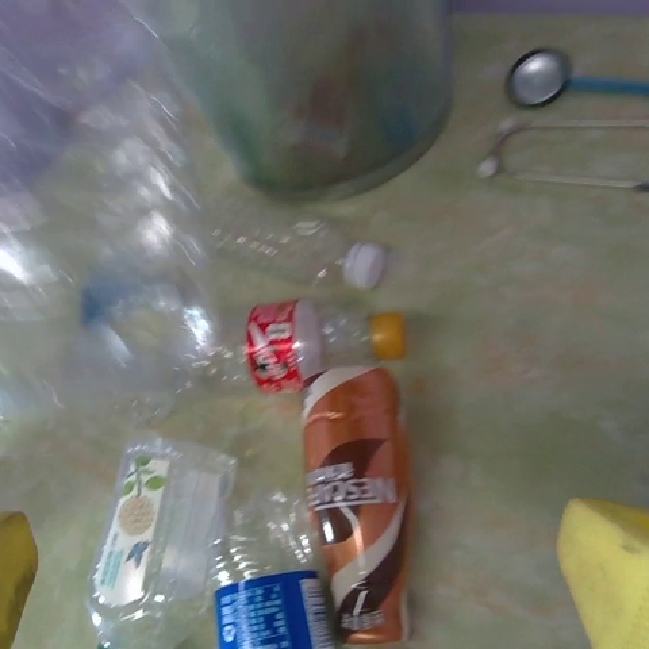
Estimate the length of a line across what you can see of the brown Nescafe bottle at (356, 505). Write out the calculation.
Actual size ≈ 5.0 cm
Opposite edges: (311, 508), (409, 502)
Size in the image = √((409 - 311)² + (508 - 502)²) = 98 px
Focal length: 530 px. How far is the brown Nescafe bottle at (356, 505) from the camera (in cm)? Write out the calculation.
Depth = focal length · actual size / size in the image = 530 · 5.0 / 98 = 27.0 cm
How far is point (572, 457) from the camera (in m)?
0.288
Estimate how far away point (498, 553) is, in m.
0.277
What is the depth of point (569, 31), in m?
0.464
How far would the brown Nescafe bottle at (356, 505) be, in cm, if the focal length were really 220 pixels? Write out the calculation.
Depth = focal length · actual size / size in the image = 220 · 5.0 / 98 = 11.2 cm
